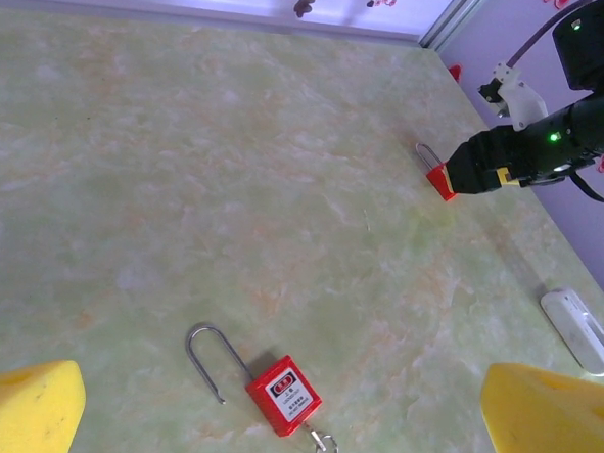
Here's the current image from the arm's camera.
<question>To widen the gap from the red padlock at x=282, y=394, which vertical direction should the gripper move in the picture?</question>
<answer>Up.</answer>
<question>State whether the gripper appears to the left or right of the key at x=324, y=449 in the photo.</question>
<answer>Left.</answer>
